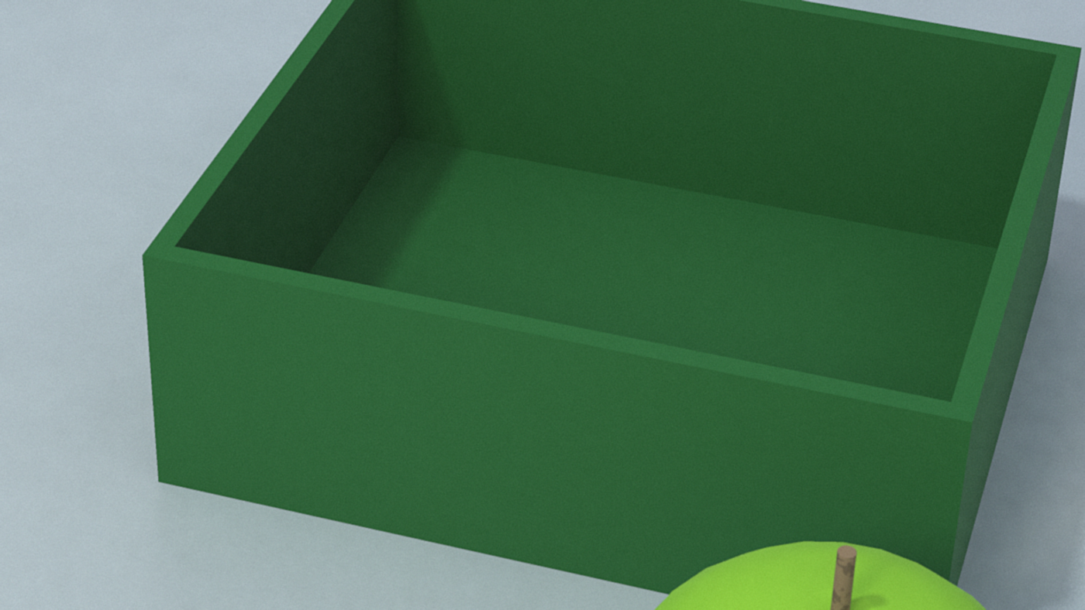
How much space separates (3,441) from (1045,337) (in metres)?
0.19

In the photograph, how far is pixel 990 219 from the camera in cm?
52.3

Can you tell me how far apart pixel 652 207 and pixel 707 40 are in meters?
0.04

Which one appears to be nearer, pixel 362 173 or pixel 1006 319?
pixel 1006 319

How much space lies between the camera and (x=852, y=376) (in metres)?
0.49

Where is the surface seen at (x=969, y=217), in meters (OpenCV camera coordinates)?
(0.080, -0.016, 0.524)

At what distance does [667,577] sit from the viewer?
0.45 metres

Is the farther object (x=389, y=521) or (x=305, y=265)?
(x=305, y=265)

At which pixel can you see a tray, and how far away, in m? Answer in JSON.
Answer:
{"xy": [628, 224], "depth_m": 0.530}

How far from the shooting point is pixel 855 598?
1.193 feet

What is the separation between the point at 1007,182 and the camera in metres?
0.52

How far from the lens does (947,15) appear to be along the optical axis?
603mm

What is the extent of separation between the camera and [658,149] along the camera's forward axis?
536 millimetres

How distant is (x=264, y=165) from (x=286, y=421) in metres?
0.05

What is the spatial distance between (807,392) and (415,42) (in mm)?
151

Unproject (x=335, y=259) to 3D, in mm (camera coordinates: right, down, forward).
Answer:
(-38, -8, 518)

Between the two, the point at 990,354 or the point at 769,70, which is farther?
the point at 769,70

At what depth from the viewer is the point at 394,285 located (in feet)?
1.68
